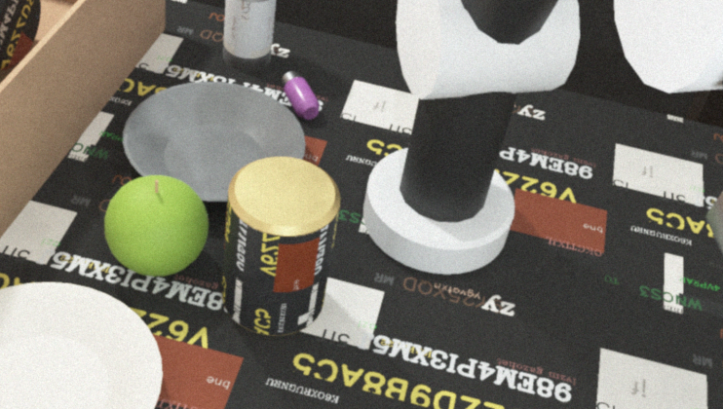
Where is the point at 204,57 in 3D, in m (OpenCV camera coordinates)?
(-0.143, -0.133, 0.964)

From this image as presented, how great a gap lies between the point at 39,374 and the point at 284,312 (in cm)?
16.6

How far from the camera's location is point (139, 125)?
33.78 inches

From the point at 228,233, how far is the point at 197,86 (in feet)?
0.761

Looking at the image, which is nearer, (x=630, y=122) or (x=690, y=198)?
(x=690, y=198)

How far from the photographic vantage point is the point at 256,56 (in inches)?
37.34

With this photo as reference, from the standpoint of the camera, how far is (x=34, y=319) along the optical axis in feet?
2.357

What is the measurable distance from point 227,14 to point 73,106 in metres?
0.169

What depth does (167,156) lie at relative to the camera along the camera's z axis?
85.9cm

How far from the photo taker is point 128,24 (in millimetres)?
896

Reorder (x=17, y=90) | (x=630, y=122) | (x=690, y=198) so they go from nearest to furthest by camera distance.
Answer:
(x=17, y=90)
(x=690, y=198)
(x=630, y=122)

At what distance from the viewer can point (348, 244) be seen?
0.821 meters

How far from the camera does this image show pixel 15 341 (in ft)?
2.329

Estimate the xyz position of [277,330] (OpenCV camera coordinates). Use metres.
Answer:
(-0.059, 0.088, 0.739)

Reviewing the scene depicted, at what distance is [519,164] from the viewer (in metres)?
0.916

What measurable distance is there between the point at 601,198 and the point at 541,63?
236 mm

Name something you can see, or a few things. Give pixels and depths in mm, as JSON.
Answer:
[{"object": "plate", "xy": [42, 369], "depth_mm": 697}, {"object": "plug", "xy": [300, 95], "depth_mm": 911}]
